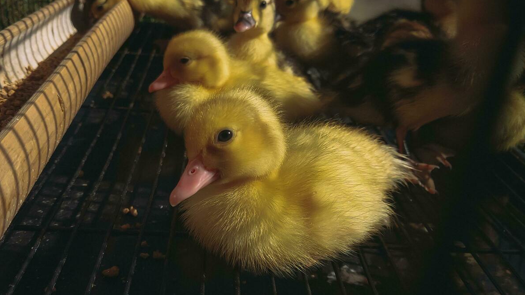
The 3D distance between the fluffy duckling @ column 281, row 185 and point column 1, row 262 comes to 5 inches.
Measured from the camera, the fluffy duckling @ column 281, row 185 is 12 inches away.
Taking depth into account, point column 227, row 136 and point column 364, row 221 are 3 inches apart.
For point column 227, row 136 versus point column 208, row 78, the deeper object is point column 208, row 78.
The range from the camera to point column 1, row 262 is 12 inches.
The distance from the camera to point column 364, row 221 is 12 inches.
